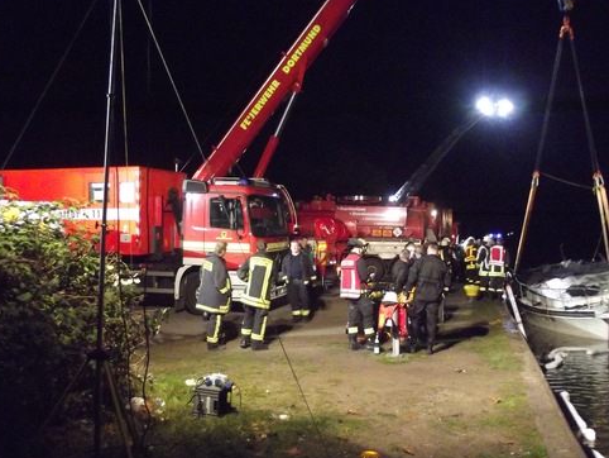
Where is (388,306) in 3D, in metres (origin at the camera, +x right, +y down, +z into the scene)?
(1.33, 1.23, 9.71)

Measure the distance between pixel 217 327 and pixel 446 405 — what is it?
3.93 metres

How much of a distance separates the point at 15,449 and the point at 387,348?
6.40 metres

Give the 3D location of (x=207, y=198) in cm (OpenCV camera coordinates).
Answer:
(-194, -62, 1218)

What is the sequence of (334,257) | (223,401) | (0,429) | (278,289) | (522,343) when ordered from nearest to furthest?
(0,429) → (223,401) → (522,343) → (278,289) → (334,257)

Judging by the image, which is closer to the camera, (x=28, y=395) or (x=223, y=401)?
(x=28, y=395)

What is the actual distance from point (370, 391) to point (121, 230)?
23.3 feet

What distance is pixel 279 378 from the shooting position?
780cm

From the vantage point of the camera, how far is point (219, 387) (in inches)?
240

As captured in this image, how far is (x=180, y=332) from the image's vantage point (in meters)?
11.1

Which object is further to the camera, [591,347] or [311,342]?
[591,347]

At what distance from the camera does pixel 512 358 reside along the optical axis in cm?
904

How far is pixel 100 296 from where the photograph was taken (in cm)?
444

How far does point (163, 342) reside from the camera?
10.2 metres

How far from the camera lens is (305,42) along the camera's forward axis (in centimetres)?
1290

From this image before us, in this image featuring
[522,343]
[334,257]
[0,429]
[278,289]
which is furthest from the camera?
[334,257]

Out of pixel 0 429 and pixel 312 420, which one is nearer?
pixel 0 429

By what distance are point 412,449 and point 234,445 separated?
1588mm

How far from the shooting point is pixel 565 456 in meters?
5.28

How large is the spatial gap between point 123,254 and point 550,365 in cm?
843

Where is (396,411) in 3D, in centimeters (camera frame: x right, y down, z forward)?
(98, 195, 653)

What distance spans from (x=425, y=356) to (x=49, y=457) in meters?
6.01

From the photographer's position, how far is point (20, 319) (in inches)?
198
